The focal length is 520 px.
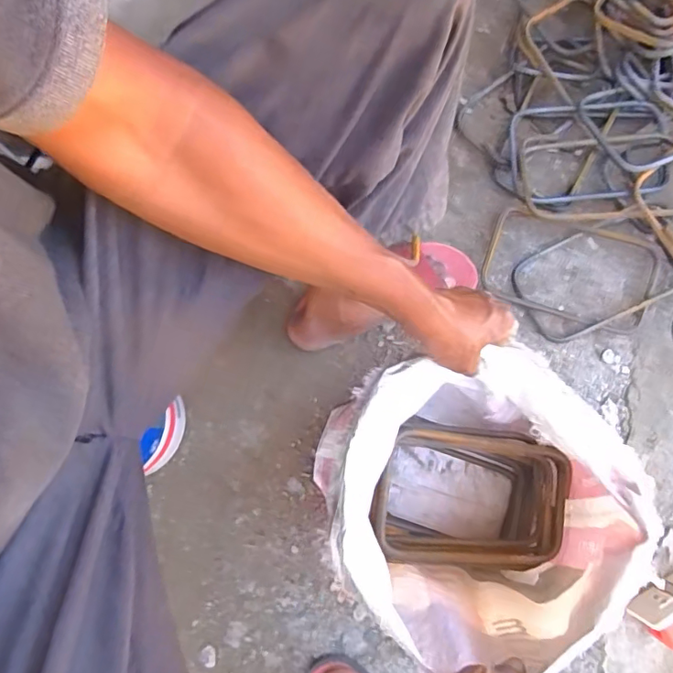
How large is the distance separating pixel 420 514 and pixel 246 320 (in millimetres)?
375

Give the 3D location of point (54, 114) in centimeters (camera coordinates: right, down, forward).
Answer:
(-11.9, -9.4, 22.6)

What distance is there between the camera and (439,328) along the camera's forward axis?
42.1 centimetres

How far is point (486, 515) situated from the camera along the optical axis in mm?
722

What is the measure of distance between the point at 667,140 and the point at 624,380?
390 mm

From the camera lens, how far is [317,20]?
1.000 feet

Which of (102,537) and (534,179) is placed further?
(534,179)

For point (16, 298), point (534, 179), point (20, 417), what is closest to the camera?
point (16, 298)

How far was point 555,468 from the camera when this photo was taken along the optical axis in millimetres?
657

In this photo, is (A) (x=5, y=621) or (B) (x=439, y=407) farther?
(B) (x=439, y=407)

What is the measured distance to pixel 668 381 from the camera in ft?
2.538

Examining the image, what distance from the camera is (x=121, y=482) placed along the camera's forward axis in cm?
37.3

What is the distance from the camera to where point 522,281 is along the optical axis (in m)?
0.826

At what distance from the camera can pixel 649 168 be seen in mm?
756

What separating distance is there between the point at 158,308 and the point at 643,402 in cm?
71.9

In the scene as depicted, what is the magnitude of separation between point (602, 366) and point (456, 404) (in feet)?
0.861

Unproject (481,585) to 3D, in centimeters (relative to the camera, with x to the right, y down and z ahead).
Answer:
(18.0, 31.0, 62.6)

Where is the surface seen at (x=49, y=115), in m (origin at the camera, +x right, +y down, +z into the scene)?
(-0.121, -0.093, 0.226)

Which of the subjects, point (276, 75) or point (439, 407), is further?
point (439, 407)

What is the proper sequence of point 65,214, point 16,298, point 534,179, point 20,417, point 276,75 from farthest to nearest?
point 534,179 > point 65,214 > point 276,75 > point 20,417 > point 16,298

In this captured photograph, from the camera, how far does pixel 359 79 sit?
1.076ft

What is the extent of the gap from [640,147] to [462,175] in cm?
29.3

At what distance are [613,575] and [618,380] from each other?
17.58 inches
